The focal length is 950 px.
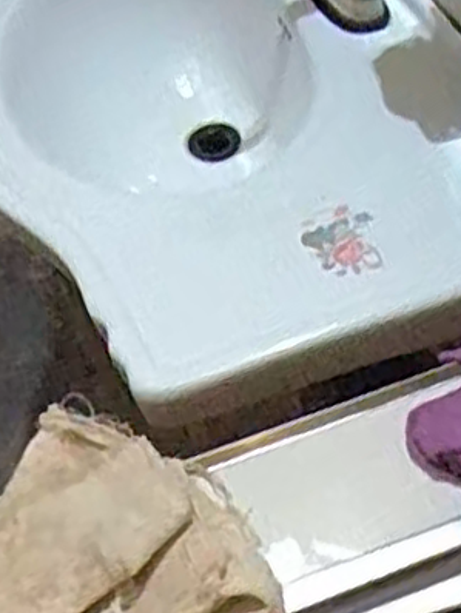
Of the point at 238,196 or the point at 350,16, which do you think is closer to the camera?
the point at 238,196

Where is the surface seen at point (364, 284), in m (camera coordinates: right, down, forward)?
(0.101, -0.017, 0.708)

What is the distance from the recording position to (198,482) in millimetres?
592

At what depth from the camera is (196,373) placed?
2.212 feet

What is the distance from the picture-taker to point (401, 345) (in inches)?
28.52

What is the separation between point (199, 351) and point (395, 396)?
0.489ft

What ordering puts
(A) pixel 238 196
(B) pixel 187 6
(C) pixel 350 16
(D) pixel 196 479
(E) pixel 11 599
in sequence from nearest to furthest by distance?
(E) pixel 11 599 → (D) pixel 196 479 → (A) pixel 238 196 → (C) pixel 350 16 → (B) pixel 187 6

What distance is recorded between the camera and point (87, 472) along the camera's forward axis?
22.34 inches

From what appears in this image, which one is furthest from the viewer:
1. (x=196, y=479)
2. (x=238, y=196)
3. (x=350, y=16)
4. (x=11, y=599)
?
(x=350, y=16)

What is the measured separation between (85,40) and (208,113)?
152mm

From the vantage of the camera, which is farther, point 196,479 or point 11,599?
point 196,479

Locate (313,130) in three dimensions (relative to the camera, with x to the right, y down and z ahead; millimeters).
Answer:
(74, -158, 838)

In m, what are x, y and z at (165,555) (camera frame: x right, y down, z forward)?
(-0.037, 0.142, 0.557)

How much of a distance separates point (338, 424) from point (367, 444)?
0.074 ft

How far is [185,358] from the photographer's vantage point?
69.1cm

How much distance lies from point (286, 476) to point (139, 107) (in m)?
0.54

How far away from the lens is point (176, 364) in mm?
690

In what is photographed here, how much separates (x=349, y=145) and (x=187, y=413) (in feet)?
0.90

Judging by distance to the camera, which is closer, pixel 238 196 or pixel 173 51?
pixel 238 196

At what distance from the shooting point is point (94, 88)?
3.338ft

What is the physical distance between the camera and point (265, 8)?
0.96 m

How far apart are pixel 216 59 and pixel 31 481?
0.56 metres

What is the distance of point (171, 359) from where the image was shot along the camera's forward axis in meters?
0.70
